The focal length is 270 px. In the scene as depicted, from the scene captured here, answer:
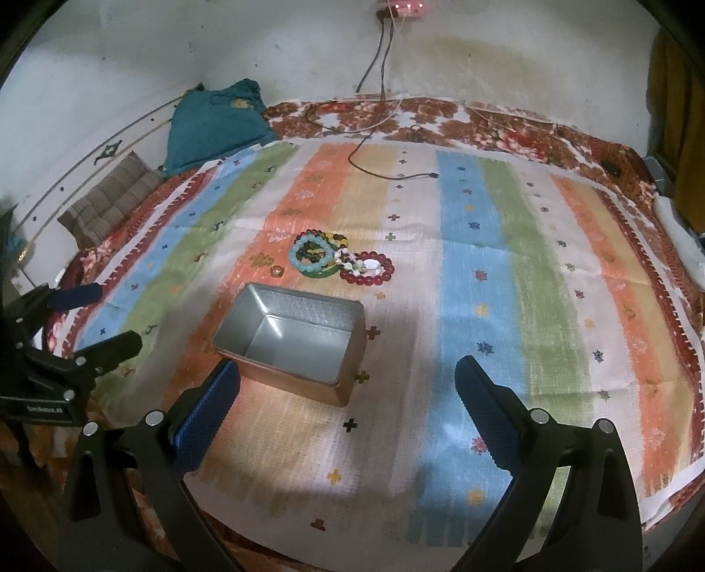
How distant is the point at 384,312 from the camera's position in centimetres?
33.6

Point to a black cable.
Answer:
(403, 177)

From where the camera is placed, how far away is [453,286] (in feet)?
1.141

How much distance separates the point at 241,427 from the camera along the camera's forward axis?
9.61 inches

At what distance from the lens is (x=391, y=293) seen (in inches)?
13.88

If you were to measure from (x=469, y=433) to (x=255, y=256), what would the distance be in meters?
0.383

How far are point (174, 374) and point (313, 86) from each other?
3.637ft

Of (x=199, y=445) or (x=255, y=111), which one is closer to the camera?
(x=199, y=445)

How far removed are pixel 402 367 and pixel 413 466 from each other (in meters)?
0.110

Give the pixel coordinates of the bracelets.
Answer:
[339, 260]

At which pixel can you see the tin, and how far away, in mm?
(293,343), 309 mm

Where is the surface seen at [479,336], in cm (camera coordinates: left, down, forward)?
(-15.4, 5.8, 29.8)

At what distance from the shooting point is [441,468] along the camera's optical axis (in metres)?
0.204

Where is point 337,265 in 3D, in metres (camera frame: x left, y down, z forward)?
(0.021, -0.034, 0.394)

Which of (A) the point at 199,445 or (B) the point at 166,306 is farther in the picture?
(B) the point at 166,306

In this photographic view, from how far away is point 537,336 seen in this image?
28.7 centimetres

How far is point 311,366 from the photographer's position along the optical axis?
29.1cm

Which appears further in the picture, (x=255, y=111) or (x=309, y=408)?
(x=255, y=111)

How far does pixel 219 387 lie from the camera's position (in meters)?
0.087

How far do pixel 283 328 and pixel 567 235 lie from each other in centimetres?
53.8
